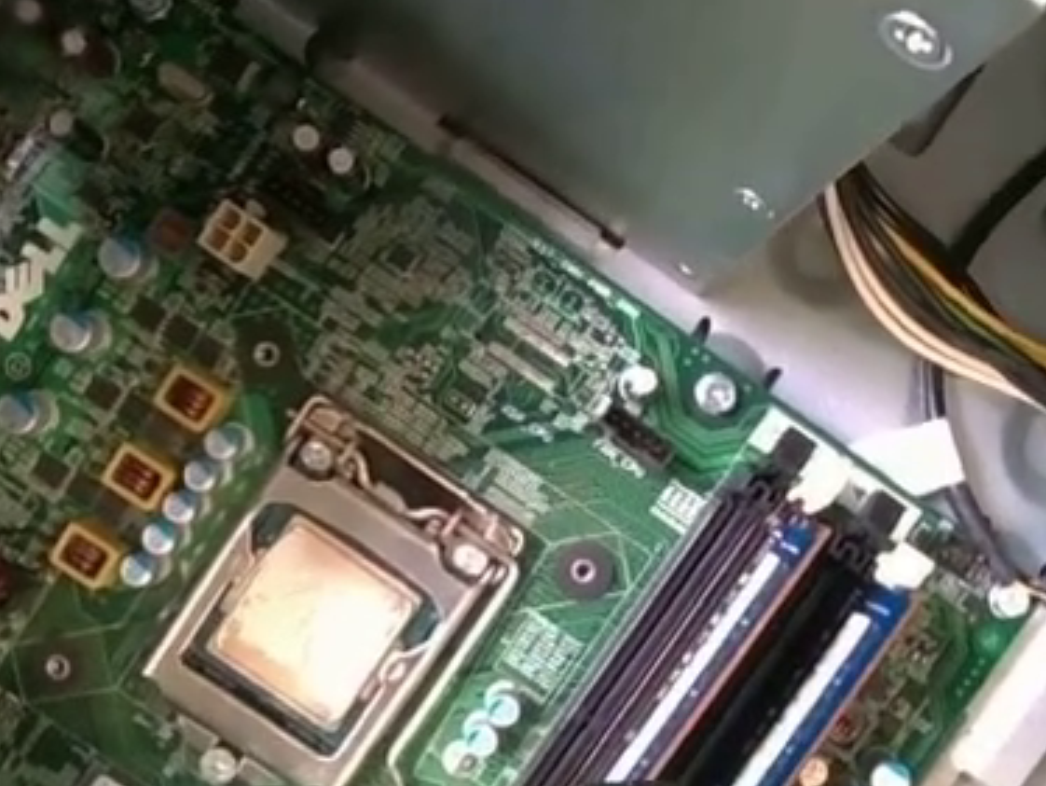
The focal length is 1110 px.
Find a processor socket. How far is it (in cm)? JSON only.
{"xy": [364, 574], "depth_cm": 21.3}
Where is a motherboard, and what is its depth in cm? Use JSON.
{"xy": [241, 524], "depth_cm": 21.3}
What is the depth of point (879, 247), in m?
0.21
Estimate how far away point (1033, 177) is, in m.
0.22
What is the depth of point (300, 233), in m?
0.21
